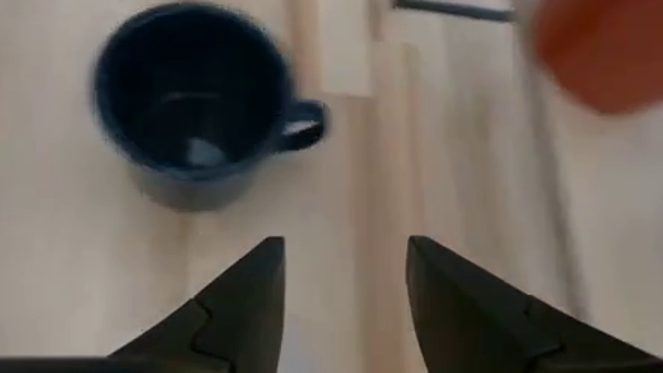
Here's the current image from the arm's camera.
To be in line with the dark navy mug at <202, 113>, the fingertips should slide 3 in left.
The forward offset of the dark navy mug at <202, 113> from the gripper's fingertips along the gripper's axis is 9 in.
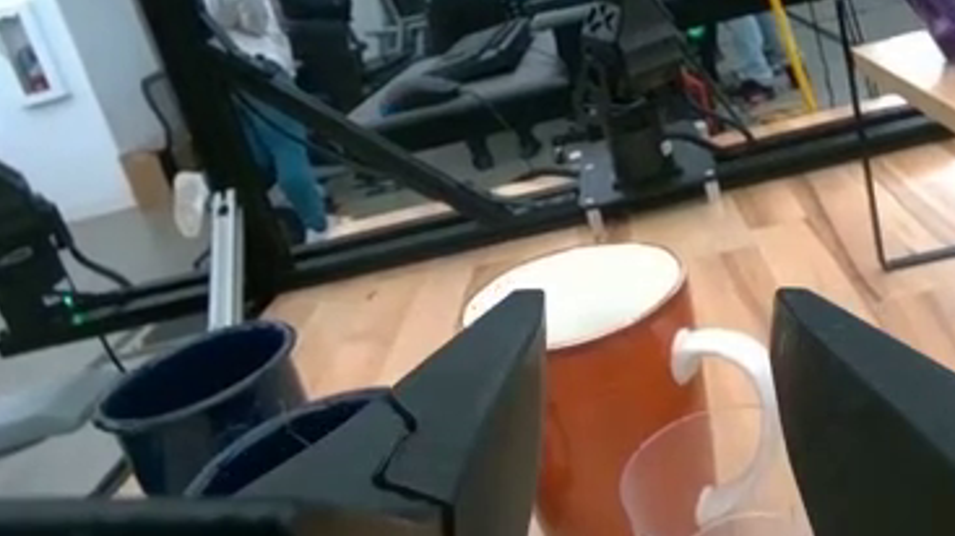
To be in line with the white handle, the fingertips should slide 1 in right.
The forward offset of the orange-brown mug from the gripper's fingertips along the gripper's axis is 6 in.
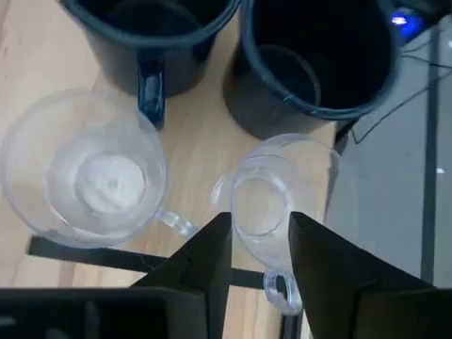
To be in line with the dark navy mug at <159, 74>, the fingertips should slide 2 in left.
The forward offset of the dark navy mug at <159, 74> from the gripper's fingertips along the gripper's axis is 3 in.
